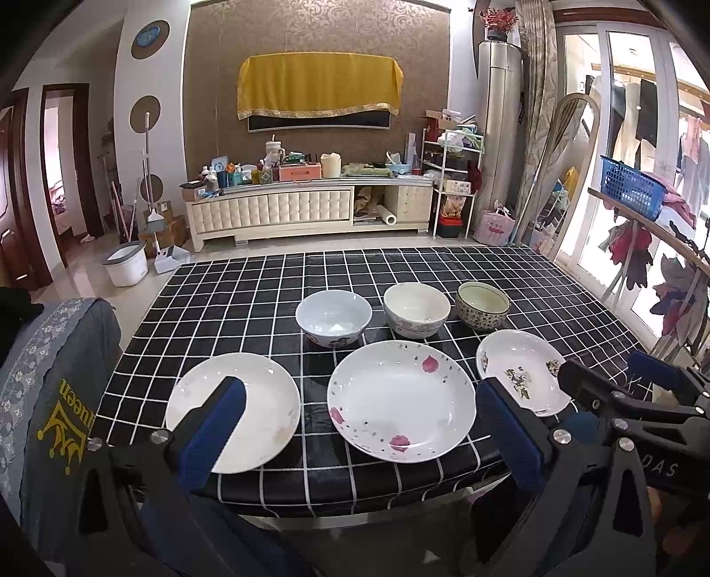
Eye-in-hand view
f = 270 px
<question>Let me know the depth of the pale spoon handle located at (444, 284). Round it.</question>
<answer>I'd need a view that shows the pale spoon handle, and this one doesn't.</answer>
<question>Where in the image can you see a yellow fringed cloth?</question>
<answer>(318, 87)</answer>
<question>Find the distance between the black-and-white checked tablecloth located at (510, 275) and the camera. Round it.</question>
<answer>roughly 0.65 m</answer>
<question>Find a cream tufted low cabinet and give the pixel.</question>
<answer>(306, 213)</answer>
